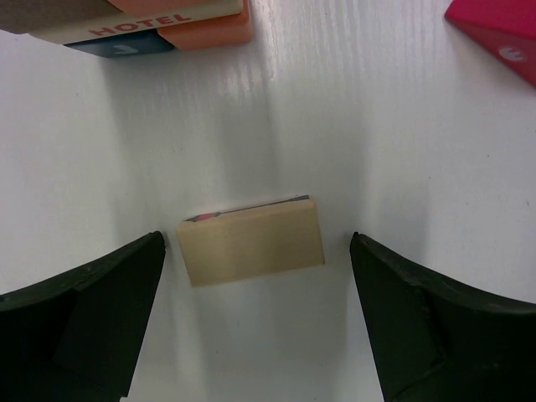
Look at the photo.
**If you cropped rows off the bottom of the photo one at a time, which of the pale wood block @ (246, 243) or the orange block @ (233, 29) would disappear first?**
the pale wood block

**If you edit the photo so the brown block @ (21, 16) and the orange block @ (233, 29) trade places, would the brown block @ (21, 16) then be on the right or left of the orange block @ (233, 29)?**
right

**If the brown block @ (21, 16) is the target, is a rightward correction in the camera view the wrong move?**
yes

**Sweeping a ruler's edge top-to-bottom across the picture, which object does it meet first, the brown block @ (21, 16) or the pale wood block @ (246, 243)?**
the brown block

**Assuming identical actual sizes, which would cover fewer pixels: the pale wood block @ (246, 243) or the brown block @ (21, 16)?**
the pale wood block

